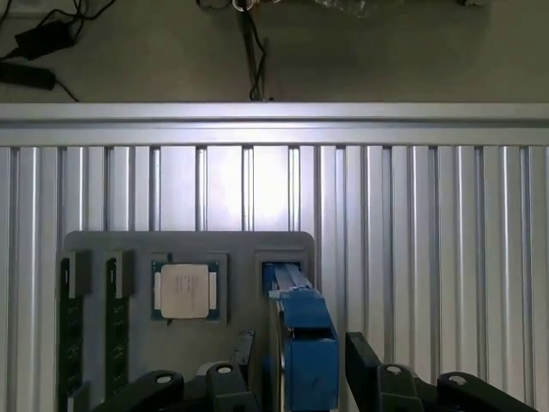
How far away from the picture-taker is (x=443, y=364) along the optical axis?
28.2cm

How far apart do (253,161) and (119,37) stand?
1.13 metres

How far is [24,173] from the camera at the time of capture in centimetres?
28.5

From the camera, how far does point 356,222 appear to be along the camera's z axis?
28.6 cm

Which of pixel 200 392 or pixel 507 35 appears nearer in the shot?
pixel 200 392

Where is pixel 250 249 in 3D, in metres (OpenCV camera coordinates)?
(-0.019, 0.032, 0.276)

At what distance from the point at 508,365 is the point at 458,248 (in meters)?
0.11

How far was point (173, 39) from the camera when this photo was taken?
1142mm

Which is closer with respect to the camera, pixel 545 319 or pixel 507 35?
pixel 545 319

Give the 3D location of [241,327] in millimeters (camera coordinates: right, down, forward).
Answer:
(-26, 95, 273)

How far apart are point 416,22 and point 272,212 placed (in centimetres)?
119.0

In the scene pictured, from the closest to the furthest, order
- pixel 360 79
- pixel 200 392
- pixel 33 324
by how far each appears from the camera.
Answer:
pixel 200 392 < pixel 33 324 < pixel 360 79

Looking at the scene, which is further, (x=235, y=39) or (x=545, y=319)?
(x=235, y=39)

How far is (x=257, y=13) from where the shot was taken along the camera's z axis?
114.4 centimetres

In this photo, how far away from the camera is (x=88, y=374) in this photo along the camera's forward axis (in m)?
0.27

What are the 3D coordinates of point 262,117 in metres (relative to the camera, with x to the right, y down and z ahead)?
(-0.009, -0.079, 0.288)

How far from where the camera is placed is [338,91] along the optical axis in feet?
3.70

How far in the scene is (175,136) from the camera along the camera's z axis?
0.29 m

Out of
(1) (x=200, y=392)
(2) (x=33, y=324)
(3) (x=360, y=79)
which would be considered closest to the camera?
(1) (x=200, y=392)

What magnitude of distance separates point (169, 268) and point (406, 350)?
0.680ft

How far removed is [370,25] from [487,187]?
106.4cm

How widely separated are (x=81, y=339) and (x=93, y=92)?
3.600 ft

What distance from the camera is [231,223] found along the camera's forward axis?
0.28 metres
